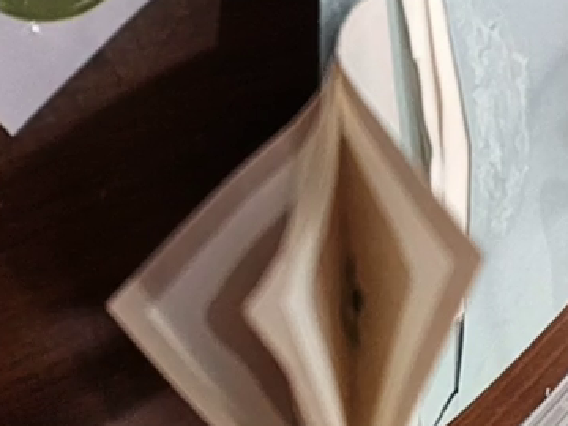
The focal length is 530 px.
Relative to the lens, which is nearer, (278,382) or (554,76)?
(278,382)

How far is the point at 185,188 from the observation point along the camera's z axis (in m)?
0.100

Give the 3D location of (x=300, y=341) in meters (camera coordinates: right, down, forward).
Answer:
(0.002, 0.016, 0.064)

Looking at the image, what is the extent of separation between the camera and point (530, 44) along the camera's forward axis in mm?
147

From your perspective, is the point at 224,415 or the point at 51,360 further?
the point at 51,360

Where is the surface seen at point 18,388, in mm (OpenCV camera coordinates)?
(-52, 33, 91)

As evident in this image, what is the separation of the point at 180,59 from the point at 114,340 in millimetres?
55

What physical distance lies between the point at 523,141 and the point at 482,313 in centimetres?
6.3

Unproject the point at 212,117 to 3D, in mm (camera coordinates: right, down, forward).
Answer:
(-14, -18, 99)

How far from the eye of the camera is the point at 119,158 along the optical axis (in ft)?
0.299

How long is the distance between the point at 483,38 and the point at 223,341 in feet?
0.353

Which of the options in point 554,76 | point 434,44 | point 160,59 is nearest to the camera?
point 160,59

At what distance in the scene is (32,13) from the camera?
7.4 centimetres

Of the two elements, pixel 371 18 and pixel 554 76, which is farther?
pixel 554 76

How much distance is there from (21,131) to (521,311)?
0.190 meters

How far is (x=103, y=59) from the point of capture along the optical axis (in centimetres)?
8.4

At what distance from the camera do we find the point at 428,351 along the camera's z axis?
66 millimetres

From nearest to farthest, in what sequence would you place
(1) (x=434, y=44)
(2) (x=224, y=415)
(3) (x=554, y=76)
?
(2) (x=224, y=415)
(1) (x=434, y=44)
(3) (x=554, y=76)

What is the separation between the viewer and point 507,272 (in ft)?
0.587

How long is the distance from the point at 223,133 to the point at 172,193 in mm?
15

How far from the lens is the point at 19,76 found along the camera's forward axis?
0.076 metres

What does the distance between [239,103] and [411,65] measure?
0.041 m

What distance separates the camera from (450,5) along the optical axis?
0.113 meters
